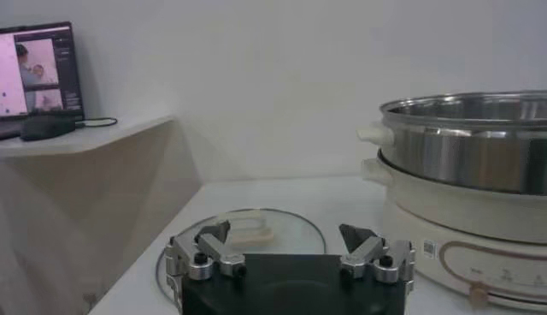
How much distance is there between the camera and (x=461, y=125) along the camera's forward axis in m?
0.28

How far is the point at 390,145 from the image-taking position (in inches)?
14.86

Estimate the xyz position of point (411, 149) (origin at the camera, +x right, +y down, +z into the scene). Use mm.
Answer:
(166, -11, 339)

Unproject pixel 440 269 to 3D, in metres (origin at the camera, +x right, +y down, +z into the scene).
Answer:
(0.206, 0.137, 0.347)

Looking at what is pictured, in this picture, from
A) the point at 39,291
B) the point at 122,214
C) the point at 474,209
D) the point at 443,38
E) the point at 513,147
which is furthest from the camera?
the point at 39,291

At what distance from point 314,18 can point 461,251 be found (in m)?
0.58

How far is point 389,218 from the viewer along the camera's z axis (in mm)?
421

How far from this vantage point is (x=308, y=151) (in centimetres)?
76.1

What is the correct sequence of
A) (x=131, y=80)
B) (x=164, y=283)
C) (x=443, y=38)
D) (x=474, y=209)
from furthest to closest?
(x=131, y=80), (x=443, y=38), (x=164, y=283), (x=474, y=209)

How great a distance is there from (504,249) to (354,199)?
1.115 feet

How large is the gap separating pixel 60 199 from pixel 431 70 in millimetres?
1155

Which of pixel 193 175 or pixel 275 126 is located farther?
pixel 193 175

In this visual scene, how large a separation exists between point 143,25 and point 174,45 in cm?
9.9

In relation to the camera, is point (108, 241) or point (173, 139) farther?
point (108, 241)

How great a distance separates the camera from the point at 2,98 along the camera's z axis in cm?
78.1

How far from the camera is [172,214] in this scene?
34.25 inches

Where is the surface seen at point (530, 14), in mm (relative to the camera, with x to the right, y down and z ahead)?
(553, -310, 605)

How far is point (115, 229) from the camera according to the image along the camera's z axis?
912 mm

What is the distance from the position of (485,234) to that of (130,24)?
0.87 m

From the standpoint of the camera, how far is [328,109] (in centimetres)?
72.7

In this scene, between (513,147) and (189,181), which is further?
(189,181)

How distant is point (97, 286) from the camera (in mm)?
992

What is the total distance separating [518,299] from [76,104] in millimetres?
963
